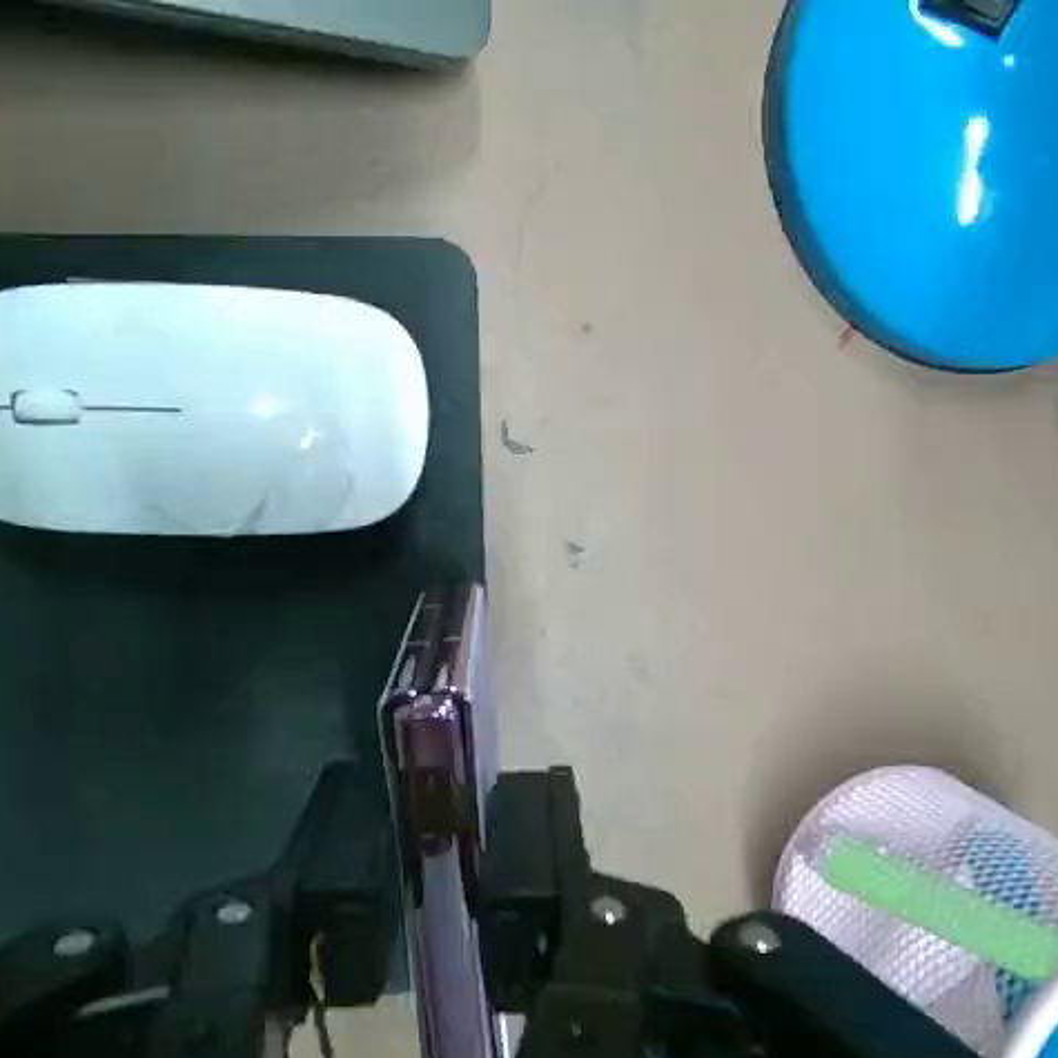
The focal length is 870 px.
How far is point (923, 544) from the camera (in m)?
0.26
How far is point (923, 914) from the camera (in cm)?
21.5
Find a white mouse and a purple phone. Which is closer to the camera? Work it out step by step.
White mouse: pixel (108, 406), depth ≈ 19.3 cm
Purple phone: pixel (435, 718), depth ≈ 12.4 cm
Depths: 12.4 < 19.3
Closer to the camera: purple phone
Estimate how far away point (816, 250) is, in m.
0.24
